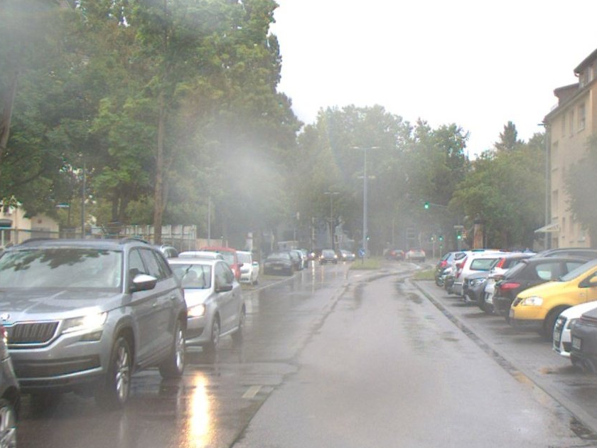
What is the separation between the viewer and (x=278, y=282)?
6915cm

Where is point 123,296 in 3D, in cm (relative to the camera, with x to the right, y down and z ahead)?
(-173, 69, 1163)

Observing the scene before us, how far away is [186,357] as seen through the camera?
14510 mm

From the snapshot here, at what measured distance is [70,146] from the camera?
33906mm

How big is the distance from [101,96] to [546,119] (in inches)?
1444

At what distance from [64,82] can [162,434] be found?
2866cm

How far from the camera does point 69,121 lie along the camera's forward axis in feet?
113

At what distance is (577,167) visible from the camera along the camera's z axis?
57724 millimetres

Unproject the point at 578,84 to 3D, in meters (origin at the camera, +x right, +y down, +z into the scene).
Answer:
(15.60, -7.43, 63.00)

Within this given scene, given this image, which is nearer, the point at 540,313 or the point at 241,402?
the point at 241,402

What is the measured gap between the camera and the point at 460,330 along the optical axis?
22681mm

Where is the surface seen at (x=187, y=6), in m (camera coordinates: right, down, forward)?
(-3.13, -5.90, 33.21)

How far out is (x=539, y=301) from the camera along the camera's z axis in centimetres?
1985

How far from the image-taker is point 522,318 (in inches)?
812

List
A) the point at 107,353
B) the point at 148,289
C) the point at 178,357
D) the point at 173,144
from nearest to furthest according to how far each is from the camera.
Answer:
the point at 107,353, the point at 148,289, the point at 178,357, the point at 173,144

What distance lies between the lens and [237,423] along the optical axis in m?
10.4

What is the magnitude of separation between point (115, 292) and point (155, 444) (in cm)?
274

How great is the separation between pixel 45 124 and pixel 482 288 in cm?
1851

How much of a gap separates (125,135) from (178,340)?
21658mm

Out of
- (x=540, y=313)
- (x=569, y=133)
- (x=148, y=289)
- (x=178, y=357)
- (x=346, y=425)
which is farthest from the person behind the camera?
(x=569, y=133)

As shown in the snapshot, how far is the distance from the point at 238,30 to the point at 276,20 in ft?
3.75

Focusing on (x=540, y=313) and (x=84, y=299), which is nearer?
(x=84, y=299)

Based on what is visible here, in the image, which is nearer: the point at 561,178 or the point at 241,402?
the point at 241,402
